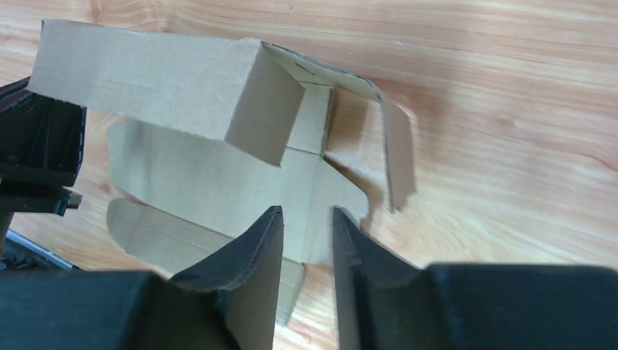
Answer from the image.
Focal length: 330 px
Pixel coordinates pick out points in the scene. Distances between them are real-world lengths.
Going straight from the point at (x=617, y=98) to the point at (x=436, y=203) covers 10.8 cm.
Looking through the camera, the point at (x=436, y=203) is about 21.7 cm away.
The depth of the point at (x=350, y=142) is 23.4 cm.
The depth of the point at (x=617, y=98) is 17.3 cm.
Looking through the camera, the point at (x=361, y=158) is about 23.2 cm away.
